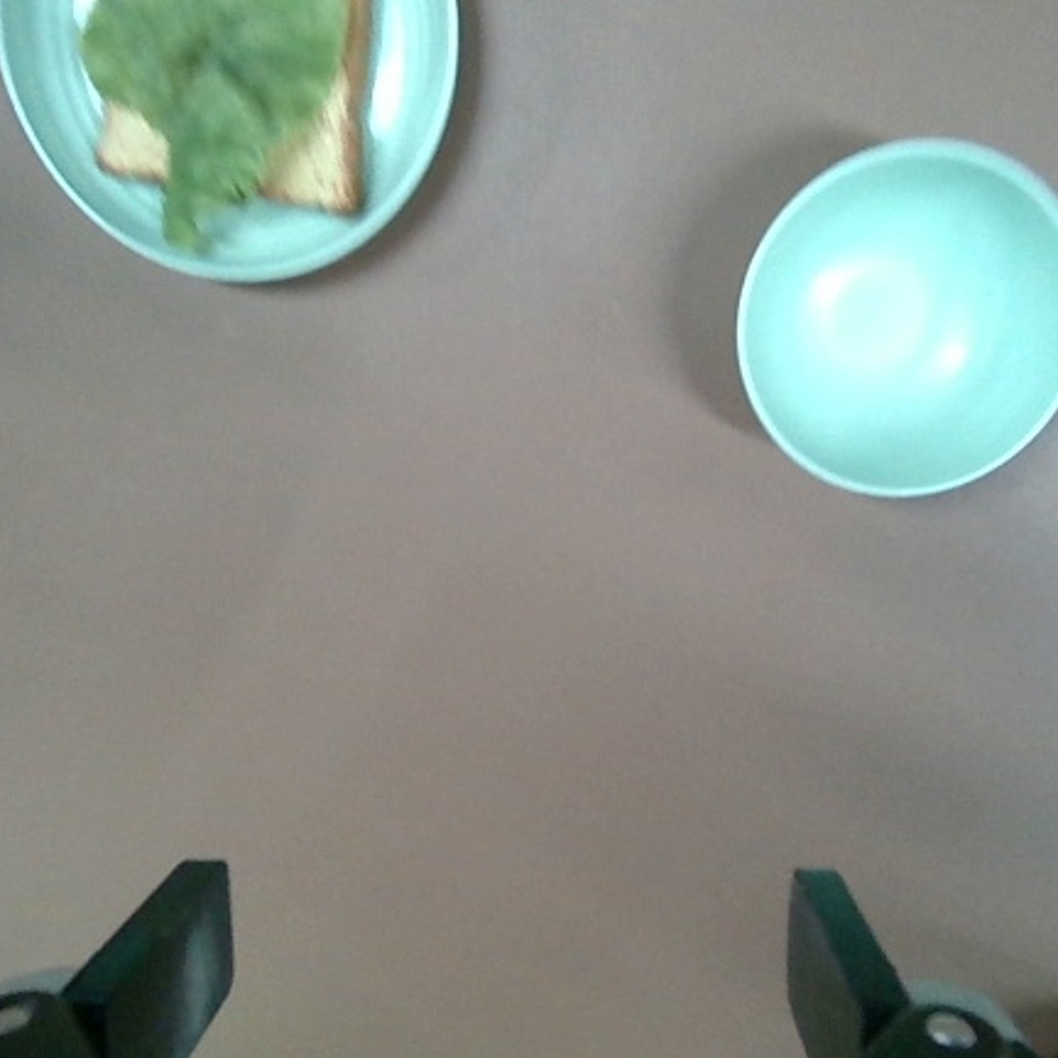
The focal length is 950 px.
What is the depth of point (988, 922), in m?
0.502
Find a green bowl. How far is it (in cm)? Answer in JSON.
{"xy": [914, 307], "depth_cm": 41.0}
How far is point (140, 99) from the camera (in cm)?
39.7
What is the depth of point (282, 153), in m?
0.398
